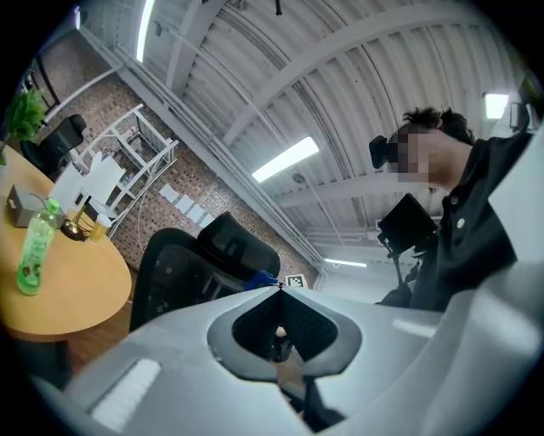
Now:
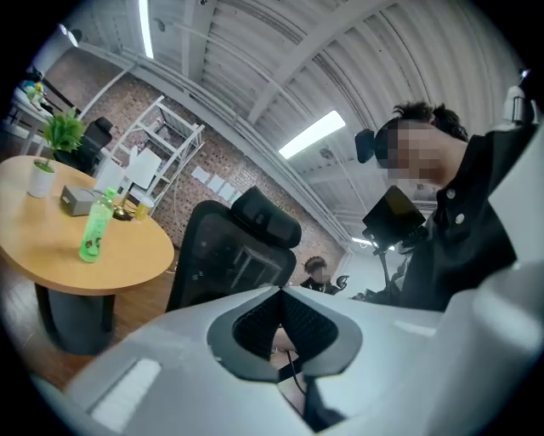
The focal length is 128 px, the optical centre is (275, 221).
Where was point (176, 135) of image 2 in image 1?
[148, 148]
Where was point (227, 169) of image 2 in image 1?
[197, 189]
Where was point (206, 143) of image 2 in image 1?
[178, 160]
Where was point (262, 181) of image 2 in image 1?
[233, 204]
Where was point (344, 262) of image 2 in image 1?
[319, 283]
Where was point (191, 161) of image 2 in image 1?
[161, 177]
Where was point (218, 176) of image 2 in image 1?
[188, 196]
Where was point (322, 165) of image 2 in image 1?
[294, 189]
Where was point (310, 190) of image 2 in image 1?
[282, 213]
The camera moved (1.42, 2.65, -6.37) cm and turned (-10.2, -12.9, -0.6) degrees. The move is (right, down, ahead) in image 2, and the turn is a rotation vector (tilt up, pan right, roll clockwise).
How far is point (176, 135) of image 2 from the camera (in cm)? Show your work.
Same point in image 1: (148, 148)
Lens distortion: too large to triangulate
Depth ≈ 184.7 cm
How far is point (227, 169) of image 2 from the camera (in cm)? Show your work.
Same point in image 1: (197, 189)
Lens distortion: too large to triangulate
Depth ≈ 241.8 cm
